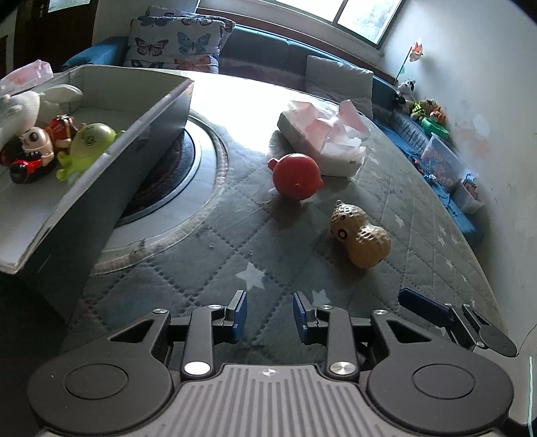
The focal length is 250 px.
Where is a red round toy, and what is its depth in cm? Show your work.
Position in the image: (295, 176)
Opposite edges: (289, 154), (303, 200)
Size in the image = sqrt((303 - 289)^2 + (200 - 154)^2) = 48 px
Physical size: about 4.7 cm
Depth = focal length * physical size / size in the image = 250 * 4.7 / 48 = 24.5 cm
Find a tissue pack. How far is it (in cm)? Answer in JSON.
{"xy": [322, 134], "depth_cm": 28.2}
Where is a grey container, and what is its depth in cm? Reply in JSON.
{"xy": [148, 118], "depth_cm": 16.4}
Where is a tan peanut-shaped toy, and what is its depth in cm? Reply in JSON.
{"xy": [361, 234], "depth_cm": 21.6}
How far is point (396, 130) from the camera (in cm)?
186.3
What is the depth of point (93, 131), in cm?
15.6
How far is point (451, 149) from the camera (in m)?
1.50
